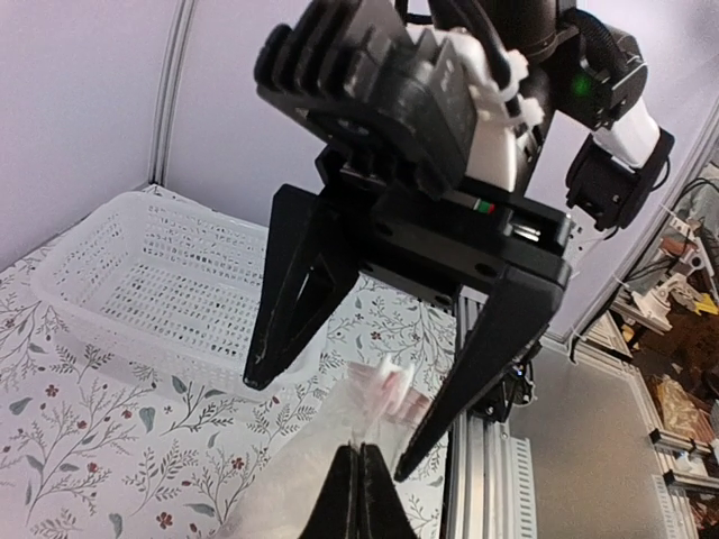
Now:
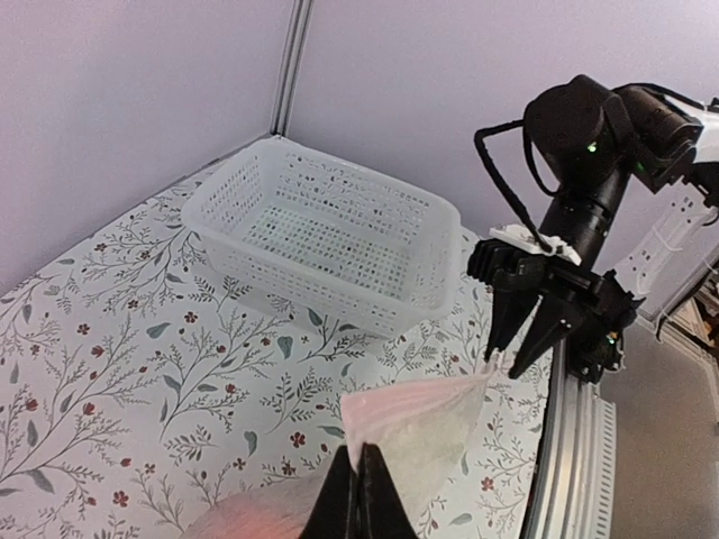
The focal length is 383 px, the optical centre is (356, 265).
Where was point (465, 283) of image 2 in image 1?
[348, 331]
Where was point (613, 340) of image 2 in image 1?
[521, 372]
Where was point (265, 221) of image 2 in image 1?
[130, 281]
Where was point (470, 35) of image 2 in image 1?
hidden
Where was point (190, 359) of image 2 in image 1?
[51, 437]
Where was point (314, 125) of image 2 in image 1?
[190, 172]
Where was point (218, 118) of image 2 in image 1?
[88, 171]
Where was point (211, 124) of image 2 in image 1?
[81, 177]
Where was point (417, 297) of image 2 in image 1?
hidden
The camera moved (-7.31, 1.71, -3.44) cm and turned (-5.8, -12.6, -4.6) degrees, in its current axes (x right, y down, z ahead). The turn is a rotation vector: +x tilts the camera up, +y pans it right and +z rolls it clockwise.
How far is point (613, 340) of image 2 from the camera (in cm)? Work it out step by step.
In image 1: (521, 372)
Lens distortion: too large to triangulate
Depth ≈ 61.2 cm
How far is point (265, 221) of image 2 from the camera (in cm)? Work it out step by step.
In image 1: (130, 281)
Lens distortion: too large to triangulate
Depth ≈ 61.0 cm
